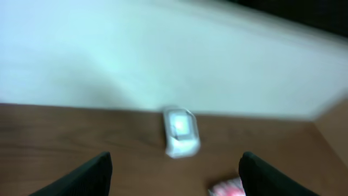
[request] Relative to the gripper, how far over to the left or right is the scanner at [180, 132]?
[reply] right 1.6 cm
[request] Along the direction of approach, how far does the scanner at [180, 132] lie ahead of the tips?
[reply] 35.9 cm
